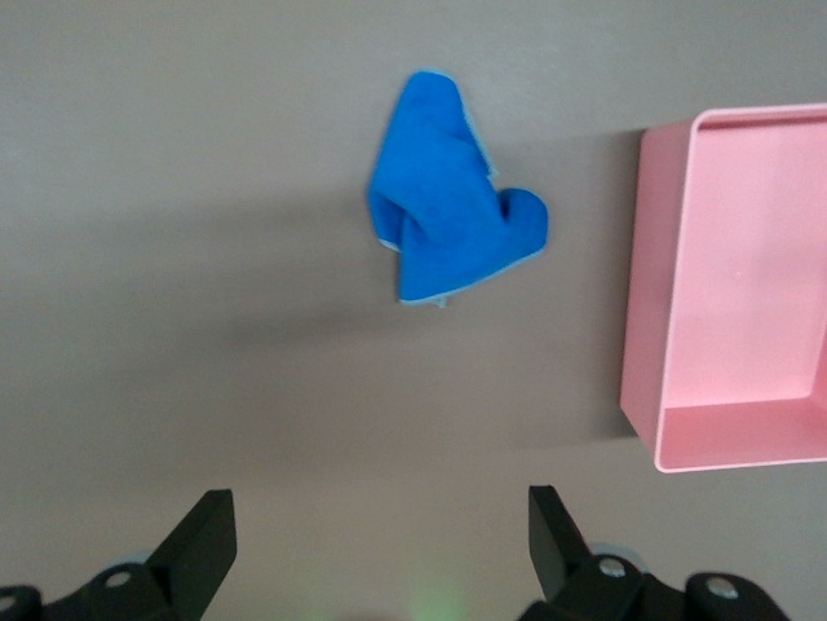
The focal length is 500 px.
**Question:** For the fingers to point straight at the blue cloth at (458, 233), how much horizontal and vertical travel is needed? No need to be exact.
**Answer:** Right: 5 cm and up: 10 cm.

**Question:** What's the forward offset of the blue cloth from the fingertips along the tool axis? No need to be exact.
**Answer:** ~31 cm.

